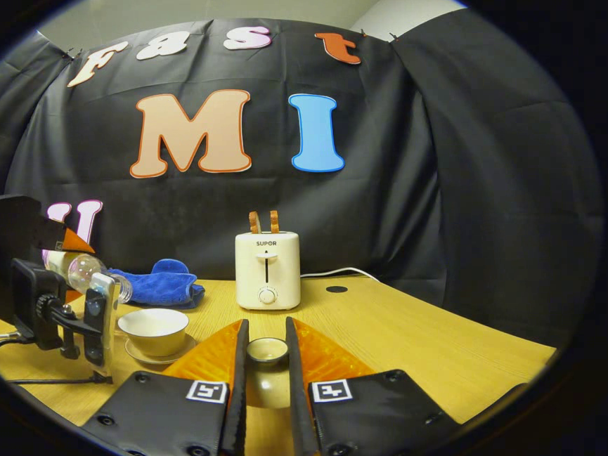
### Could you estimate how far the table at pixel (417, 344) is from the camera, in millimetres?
262 mm

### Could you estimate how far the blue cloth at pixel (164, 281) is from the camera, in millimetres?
443 mm

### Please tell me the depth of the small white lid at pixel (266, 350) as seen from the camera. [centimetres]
11 cm

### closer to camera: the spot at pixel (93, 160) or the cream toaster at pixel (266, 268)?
the cream toaster at pixel (266, 268)

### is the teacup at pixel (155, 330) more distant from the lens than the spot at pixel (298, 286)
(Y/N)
N

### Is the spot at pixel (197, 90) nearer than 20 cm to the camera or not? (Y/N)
N

